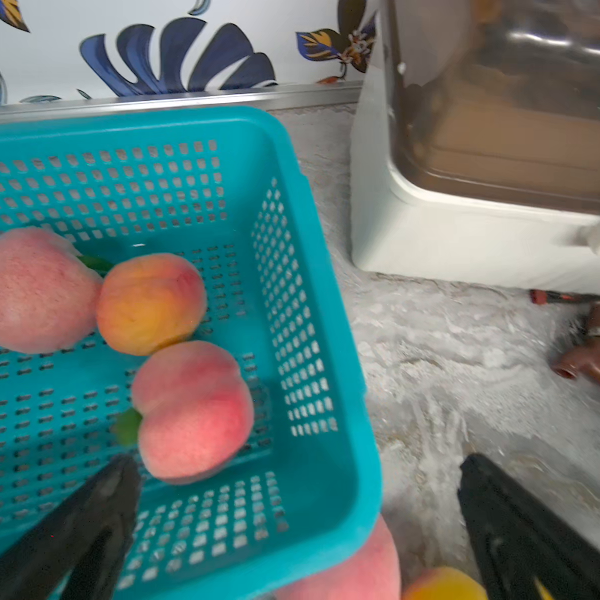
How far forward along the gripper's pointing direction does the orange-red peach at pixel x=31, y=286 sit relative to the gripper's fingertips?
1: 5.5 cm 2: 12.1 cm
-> 2
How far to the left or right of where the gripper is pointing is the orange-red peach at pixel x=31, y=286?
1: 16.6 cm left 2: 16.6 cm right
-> 1
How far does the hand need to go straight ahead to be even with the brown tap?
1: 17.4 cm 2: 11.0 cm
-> 1
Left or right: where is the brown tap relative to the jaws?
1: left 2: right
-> 2
